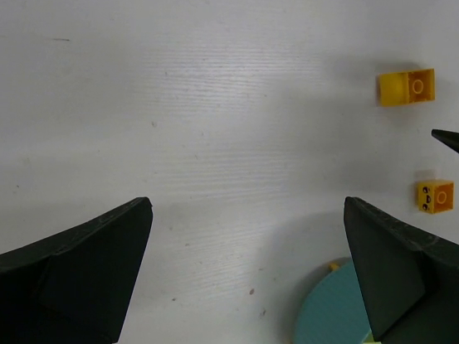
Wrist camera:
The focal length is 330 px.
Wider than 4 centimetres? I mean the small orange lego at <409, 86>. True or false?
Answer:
false
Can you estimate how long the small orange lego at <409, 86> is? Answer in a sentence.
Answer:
My estimate is 5.5 centimetres.
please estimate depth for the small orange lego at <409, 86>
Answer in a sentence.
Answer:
The camera is 31.5 centimetres from the small orange lego at <409, 86>.
